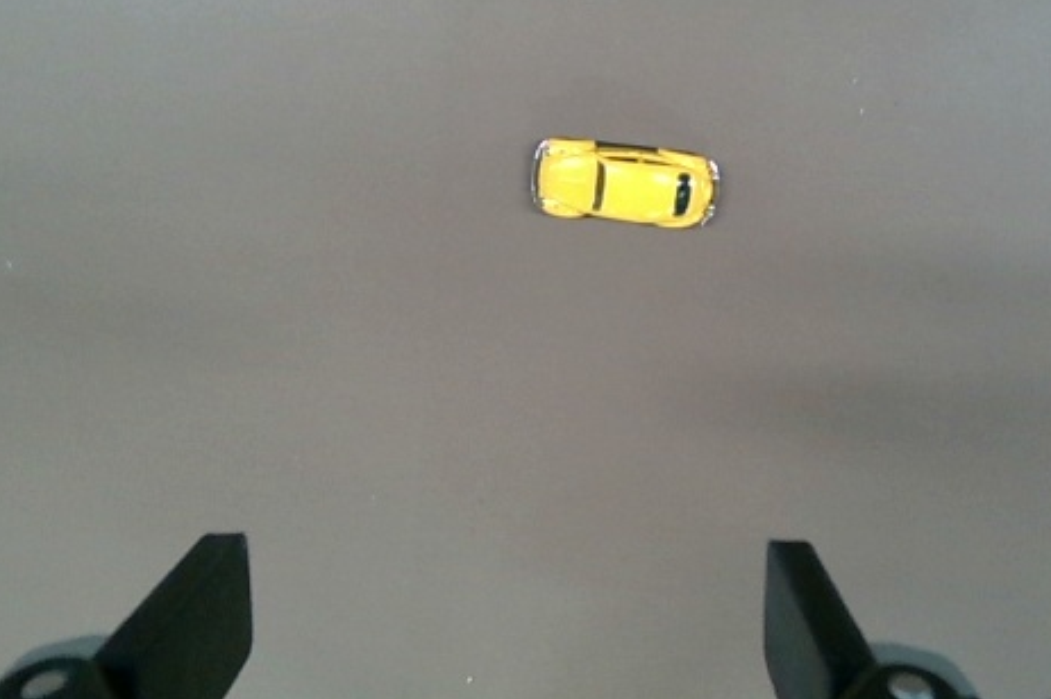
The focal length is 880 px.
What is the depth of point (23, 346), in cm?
58.3
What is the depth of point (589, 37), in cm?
53.1
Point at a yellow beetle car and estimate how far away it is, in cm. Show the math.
Position in the image: (584, 178)
Edge pixels: (531, 174), (716, 192)
Size in the image = √((716 − 531)² + (192 − 174)²) = 186 px
Real size ≈ 11.2 cm
Distance = focal length × real size ÷ size in the image = 880 × 11.2 ÷ 186 = 53.0 cm
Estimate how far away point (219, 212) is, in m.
0.560
